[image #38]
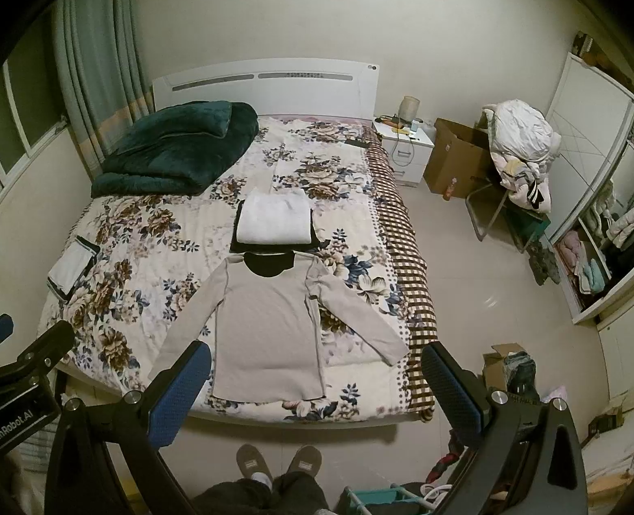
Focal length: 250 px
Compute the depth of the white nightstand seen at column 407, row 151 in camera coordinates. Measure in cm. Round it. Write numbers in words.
one hundred fifty-seven centimetres
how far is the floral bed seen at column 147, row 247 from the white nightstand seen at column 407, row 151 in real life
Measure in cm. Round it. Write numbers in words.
one hundred sixty-five centimetres
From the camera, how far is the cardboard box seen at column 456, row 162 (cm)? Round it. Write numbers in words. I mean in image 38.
one hundred fifty-six centimetres
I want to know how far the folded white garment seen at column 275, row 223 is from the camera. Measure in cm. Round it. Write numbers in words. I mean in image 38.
seventy-six centimetres
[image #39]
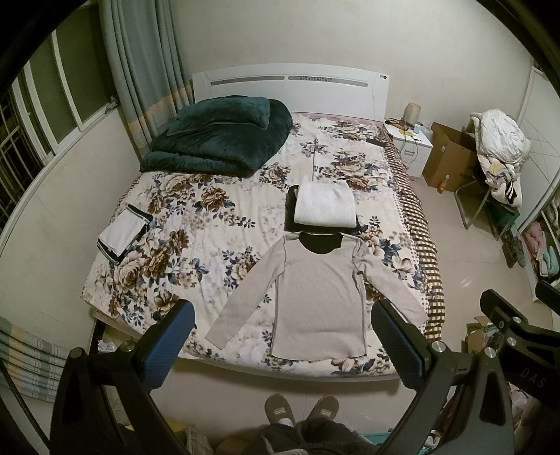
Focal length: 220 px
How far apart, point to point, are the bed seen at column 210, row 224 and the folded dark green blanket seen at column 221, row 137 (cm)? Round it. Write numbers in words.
fifty-one centimetres
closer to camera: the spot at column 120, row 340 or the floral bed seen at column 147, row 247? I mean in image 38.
the spot at column 120, row 340
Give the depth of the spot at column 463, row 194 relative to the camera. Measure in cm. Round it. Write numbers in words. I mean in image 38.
one hundred seventy-nine centimetres
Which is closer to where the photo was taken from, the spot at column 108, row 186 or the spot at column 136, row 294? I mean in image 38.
the spot at column 136, row 294
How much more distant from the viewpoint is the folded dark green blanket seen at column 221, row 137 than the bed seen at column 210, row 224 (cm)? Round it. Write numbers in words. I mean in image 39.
seventeen centimetres
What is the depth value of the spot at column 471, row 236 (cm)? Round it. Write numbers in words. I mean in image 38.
one hundred sixty-two centimetres
